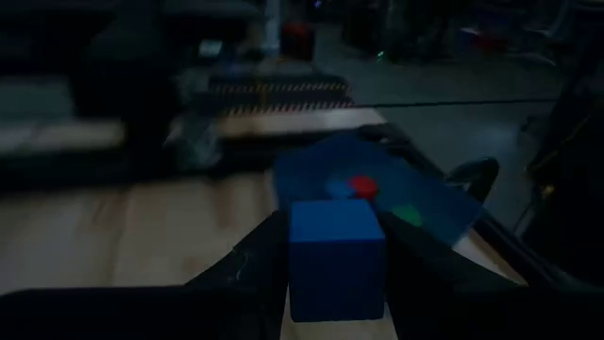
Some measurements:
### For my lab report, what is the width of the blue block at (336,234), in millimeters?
27mm

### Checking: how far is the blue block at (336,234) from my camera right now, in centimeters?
8.5cm

